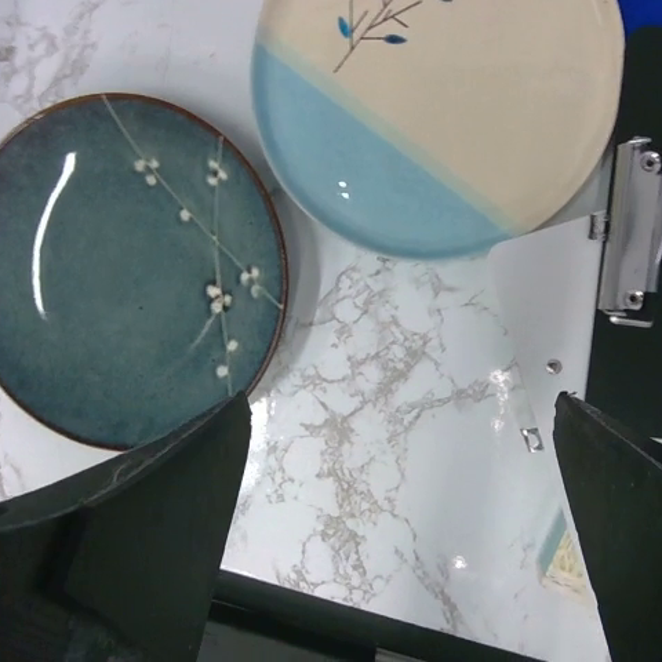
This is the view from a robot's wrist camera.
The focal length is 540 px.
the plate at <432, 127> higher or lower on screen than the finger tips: higher
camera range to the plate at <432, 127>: 306 millimetres
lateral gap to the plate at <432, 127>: 18 millimetres right
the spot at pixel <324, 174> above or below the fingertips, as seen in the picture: above
